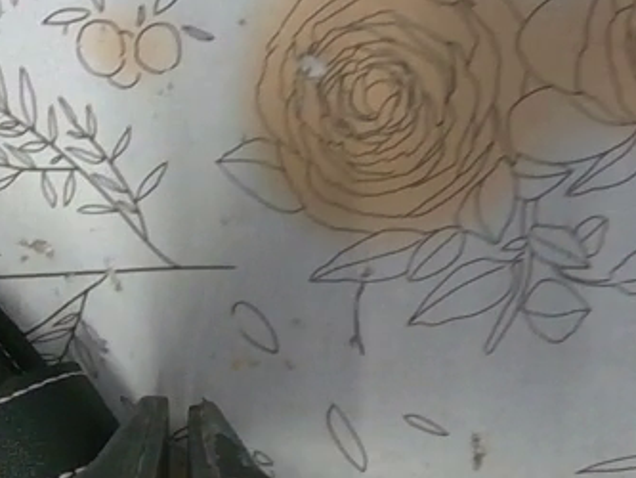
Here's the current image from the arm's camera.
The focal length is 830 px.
<question>What is the true 3D distance from point column 319, row 136 to point column 363, row 159?</question>
<answer>Close to 8 millimetres.</answer>
<question>If I drew a straight line from point column 369, row 167 to point column 365, row 421, how long would it be?</question>
<answer>43 millimetres</answer>
<question>What's the range from the camera to point column 493, row 268?</question>
<answer>I'd say 133 millimetres.</answer>
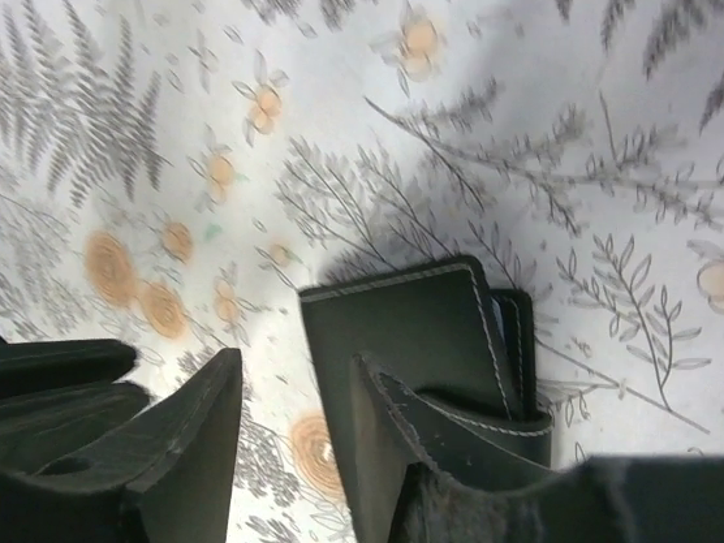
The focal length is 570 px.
<question>What is the true 3D distance from point column 393, row 99 to point column 483, row 112?</question>
<answer>Close to 29 millimetres.</answer>
<question>If I drew a straight line from point column 576, row 29 to point column 97, row 469, how long would it be?</question>
<answer>152 millimetres</answer>
<question>What's the range from the camera to point column 97, row 469?</question>
<answer>I'd say 66 millimetres.</answer>
